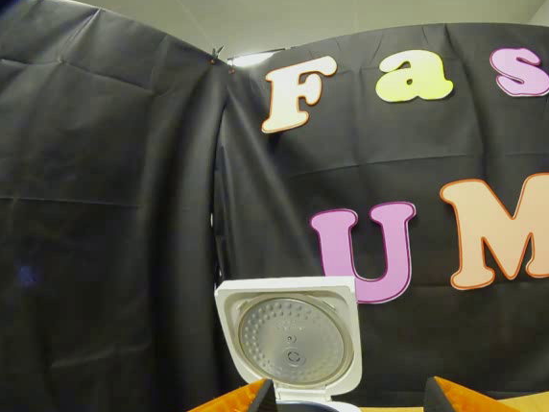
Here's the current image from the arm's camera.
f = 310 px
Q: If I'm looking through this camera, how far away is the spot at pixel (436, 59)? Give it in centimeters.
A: 72.9
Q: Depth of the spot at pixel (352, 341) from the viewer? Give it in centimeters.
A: 39.9
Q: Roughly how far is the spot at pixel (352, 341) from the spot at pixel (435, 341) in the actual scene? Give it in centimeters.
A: 38.4
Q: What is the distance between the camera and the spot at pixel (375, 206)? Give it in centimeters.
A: 75.9
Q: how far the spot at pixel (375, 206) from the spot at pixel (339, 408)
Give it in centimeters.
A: 55.7
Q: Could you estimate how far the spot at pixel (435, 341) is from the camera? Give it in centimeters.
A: 61.3
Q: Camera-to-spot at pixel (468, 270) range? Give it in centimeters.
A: 59.4
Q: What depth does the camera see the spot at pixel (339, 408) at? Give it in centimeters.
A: 37.2
